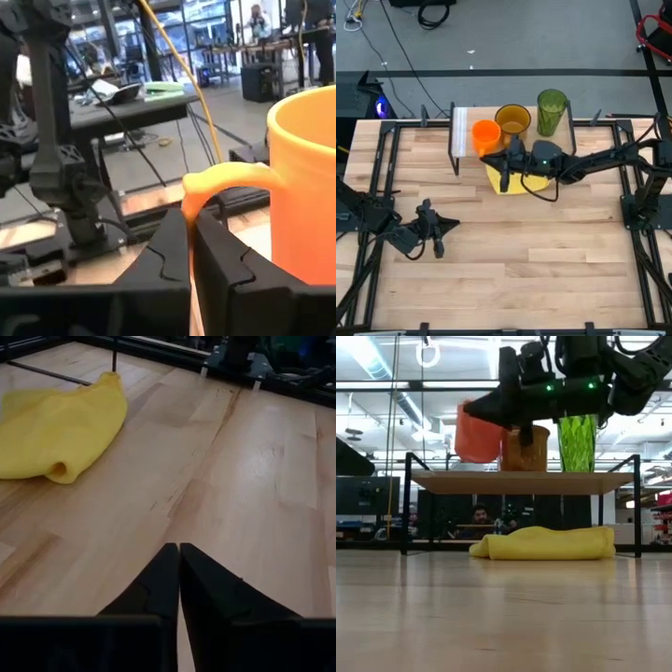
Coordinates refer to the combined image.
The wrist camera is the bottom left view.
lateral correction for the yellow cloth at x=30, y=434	left
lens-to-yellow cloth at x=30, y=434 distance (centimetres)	29.3
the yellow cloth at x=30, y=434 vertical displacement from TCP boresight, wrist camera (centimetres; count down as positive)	-2.2
